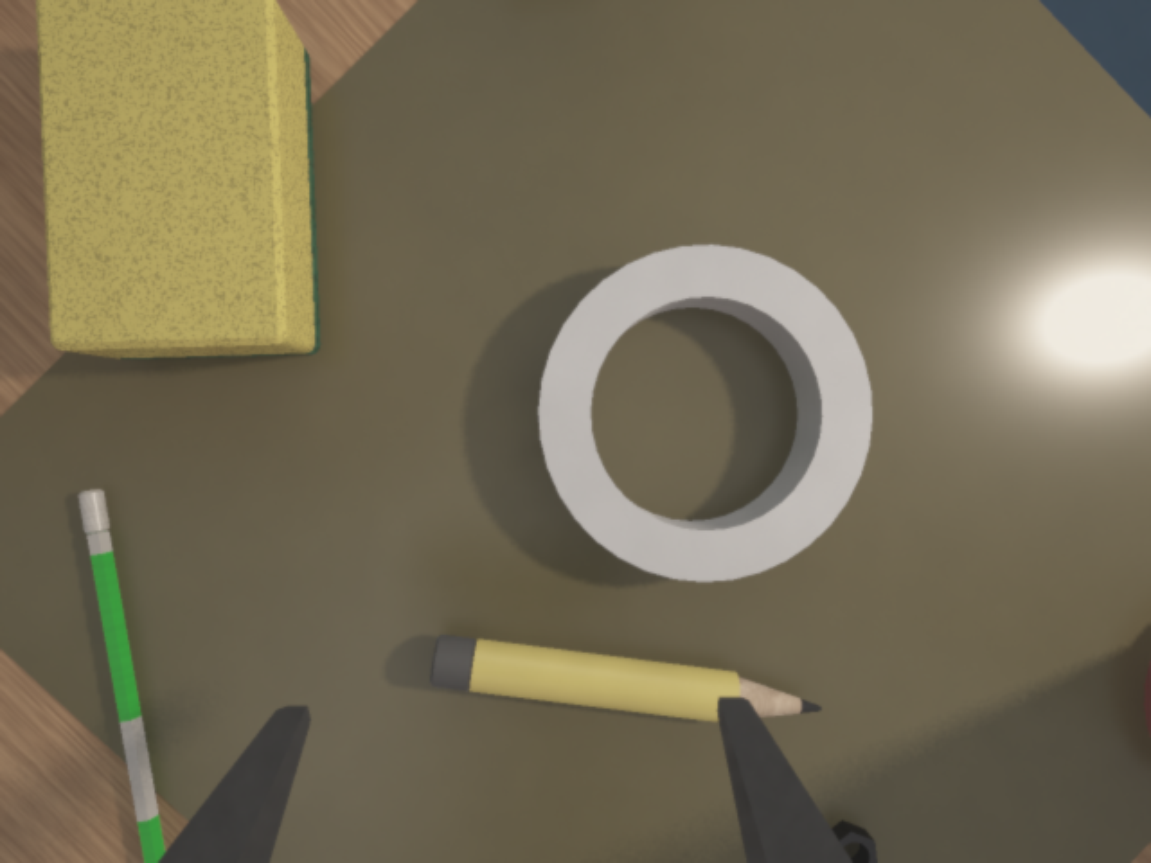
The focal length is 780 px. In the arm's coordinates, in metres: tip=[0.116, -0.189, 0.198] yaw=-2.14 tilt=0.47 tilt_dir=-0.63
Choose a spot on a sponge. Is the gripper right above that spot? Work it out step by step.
Sponge: pixel (177, 178)
Going straight down, the gripper lands at: (523, 577)
Gap right in the image: about -0.099 m
Gap up in the image: about 0.128 m
Image right, in the arm's axes = (cos(yaw), sin(yaw)) = (cos(-2.14), sin(-2.14)) = (-0.539, -0.842)
Image up, in the arm's axes = (-sin(yaw), cos(yaw)) = (0.842, -0.539)
Move = gap right * image right + gap up * image up = -0.099 * (-0.539, -0.842) + 0.128 * (0.842, -0.539) = (0.161, 0.014) m
Goal = tip + move = (0.116, -0.189) + (0.161, 0.014) = (0.277, -0.175) m
Distance to move = sqrt(0.161^2 + 0.014^2) = 0.162 m
Lined up (within 0.02 m)? 0.162 >= 0.02, so no
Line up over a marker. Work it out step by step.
Marker: pixel (597, 680)
Going straight down, the gripper lands at: (523, 577)
Gap right in the image: about 0.025 m
Gap up in the image: about -0.032 m
Image right, in the arm's axes = (cos(yaw), sin(yaw)) = (cos(-2.14), sin(-2.14)) = (-0.539, -0.842)
Image up, in the arm's axes = (-sin(yaw), cos(yaw)) = (0.842, -0.539)
Move = gap right * image right + gap up * image up = 0.025 * (-0.539, -0.842) + (-0.032) * (0.842, -0.539) = (-0.040, -0.004) m
Goal = tip + move = (0.116, -0.189) + (-0.040, -0.004) = (0.076, -0.193) m
Distance to move = sqrt((-0.040)^2 + (-0.004)^2) = 0.040 m
Already lined up (within 0.02 m)? 0.040 >= 0.02, so no
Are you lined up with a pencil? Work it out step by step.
Pencil: pixel (123, 673)
Going straight down, the gripper lands at: (523, 577)
Gap right in the image: about -0.134 m
Gap up in the image: about -0.028 m
Image right, in the arm's axes = (cos(yaw), sin(yaw)) = (cos(-2.14), sin(-2.14)) = (-0.539, -0.842)
Image up, in the arm's axes = (-sin(yaw), cos(yaw)) = (0.842, -0.539)
Move = gap right * image right + gap up * image up = -0.134 * (-0.539, -0.842) + (-0.028) * (0.842, -0.539) = (0.049, 0.128) m
Goal = tip + move = (0.116, -0.189) + (0.049, 0.128) = (0.165, -0.061) m
Distance to move = sqrt(0.049^2 + 0.128^2) = 0.137 m
Lined up (within 0.02 m)? 0.137 >= 0.02, so no
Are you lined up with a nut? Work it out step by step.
Nut: pixel (858, 836)
Going straight down, the gripper lands at: (523, 577)
Gap right in the image: about 0.116 m
Gap up in the image: about -0.092 m
Image right, in the arm's axes = (cos(yaw), sin(yaw)) = (cos(-2.14), sin(-2.14)) = (-0.539, -0.842)
Image up, in the arm's axes = (-sin(yaw), cos(yaw)) = (0.842, -0.539)
Move = gap right * image right + gap up * image up = 0.116 * (-0.539, -0.842) + (-0.092) * (0.842, -0.539) = (-0.140, -0.048) m
Goal = tip + move = (0.116, -0.189) + (-0.140, -0.048) = (-0.024, -0.237) m
Distance to move = sqrt((-0.140)^2 + (-0.048)^2) = 0.148 m
Lined up (within 0.02 m)? 0.148 >= 0.02, so no
